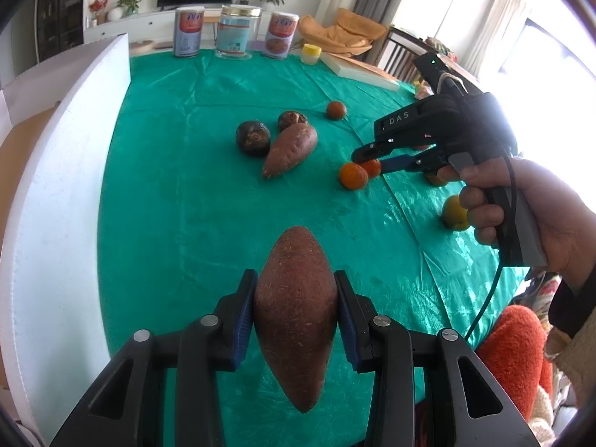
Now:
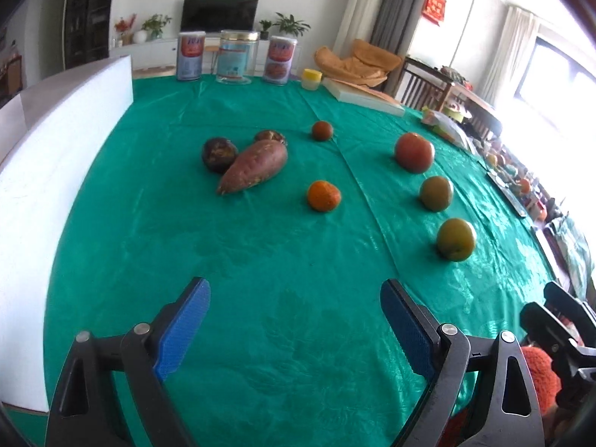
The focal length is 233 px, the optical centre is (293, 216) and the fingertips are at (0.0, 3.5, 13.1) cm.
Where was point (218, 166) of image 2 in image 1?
[254, 149]
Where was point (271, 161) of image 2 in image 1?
[309, 145]
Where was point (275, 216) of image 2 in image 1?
[316, 197]
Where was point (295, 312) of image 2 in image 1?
[351, 280]
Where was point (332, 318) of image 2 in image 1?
[378, 283]
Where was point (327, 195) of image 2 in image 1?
[359, 176]
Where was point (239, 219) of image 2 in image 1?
[286, 201]
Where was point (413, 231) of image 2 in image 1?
[423, 205]
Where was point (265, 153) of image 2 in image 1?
[303, 137]
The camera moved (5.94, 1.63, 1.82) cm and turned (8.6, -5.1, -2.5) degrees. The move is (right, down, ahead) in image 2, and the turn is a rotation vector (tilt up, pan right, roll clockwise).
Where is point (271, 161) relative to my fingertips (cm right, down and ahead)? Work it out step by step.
In image 1: (309, 145)
Lens distortion: small
With the camera's turn undone = (309, 145) rotated by (-8.6, 5.1, 2.5) degrees = (331, 182)
Disparity in x = 331 − 271 = 60 px
Pixels from centre = 331 − 293 = 38 px
Depth = (focal length × move right − pixels from centre × move ahead) ÷ disparity = (233 × 5.94 − 38 × 1.82) ÷ 60 = (1384.02 − 69.16) ÷ 60 = 1314.86 ÷ 60 = 21.9 cm
Right of the camera = (x − centre x) × depth ÷ focal length = (271 − 293) × 21.9 ÷ 233 = -2.1 cm
Down from the camera = (y − centre y) × depth ÷ focal length = (161 − 216) × 21.9 ÷ 233 = -5.2 cm
From the fingertips = (right, down, depth) − fingertips = (-2.1, -5.2, 21.9) − (0.0, 3.5, 13.1) = (-2.1, -8.7, 8.8) cm
Is that point where the fingertips would close? no
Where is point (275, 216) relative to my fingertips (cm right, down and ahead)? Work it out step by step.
In image 1: (316, 197)
Lens distortion: small
With the camera's turn undone = (316, 197) rotated by (-8.6, 5.1, 2.5) degrees = (337, 234)
Disparity in x = 337 − 275 = 62 px
Pixels from centre = 337 − 293 = 44 px
Depth = (focal length × move right − pixels from centre × move ahead) ÷ disparity = (233 × 5.94 − 44 × 1.82) ÷ 62 = (1384.02 − 80.08) ÷ 62 = 1303.94 ÷ 62 = 21.0 cm
Right of the camera = (x − centre x) × depth ÷ focal length = (275 − 293) × 21.0 ÷ 233 = -1.6 cm
Down from the camera = (y − centre y) × depth ÷ focal length = (216 − 216) × 21.0 ÷ 233 = 0.0 cm
From the fingertips = (right, down, depth) − fingertips = (-1.6, 0.0, 21.0) − (0.0, 3.5, 13.1) = (-1.6, -3.5, 7.9) cm
Is that point where the fingertips would close? no
